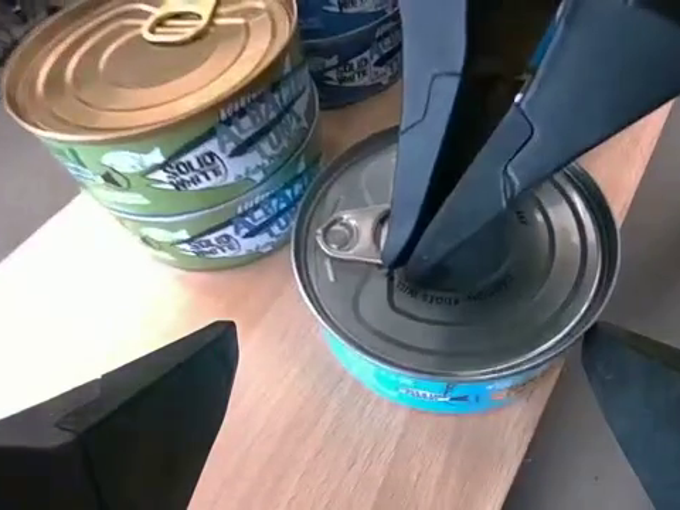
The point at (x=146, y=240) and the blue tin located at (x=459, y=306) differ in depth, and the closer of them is the blue tin located at (x=459, y=306).
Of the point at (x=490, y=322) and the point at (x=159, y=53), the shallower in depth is the point at (x=490, y=322).
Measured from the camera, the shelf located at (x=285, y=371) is 14.3 centimeters away.
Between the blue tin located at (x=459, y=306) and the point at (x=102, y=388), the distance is 7.7 centimeters.
